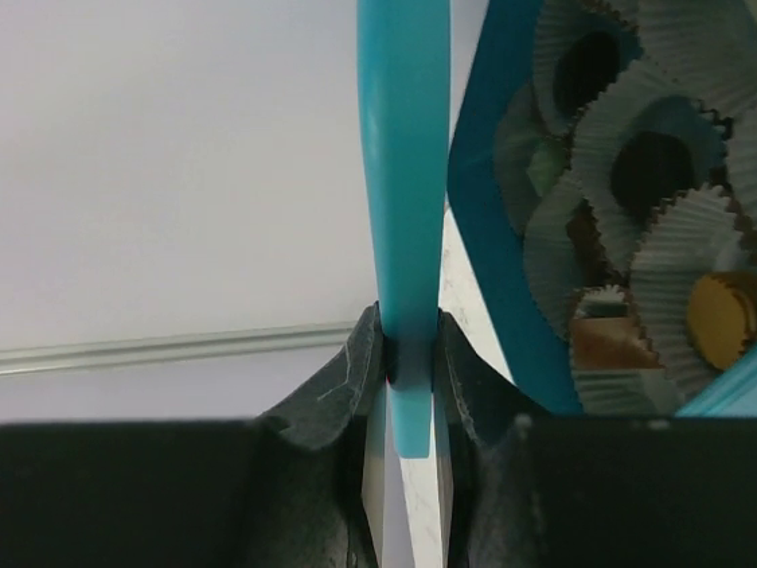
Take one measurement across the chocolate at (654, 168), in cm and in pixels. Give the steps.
Actual span ~ 3.4 cm
Opposite edges: (614, 198), (684, 146)
Span in pixels = sqrt((684 - 614)**2 + (198 - 146)**2) = 87 px
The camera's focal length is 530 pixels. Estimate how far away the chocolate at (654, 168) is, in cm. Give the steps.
Depth = focal length * actual span / span in pixels = 530 * 3.4 / 87 = 20.7 cm
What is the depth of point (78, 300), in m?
0.595
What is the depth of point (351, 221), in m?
0.528
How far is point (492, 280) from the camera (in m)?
0.261
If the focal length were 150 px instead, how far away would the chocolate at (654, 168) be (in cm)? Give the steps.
Depth = focal length * actual span / span in pixels = 150 * 3.4 / 87 = 5.9 cm
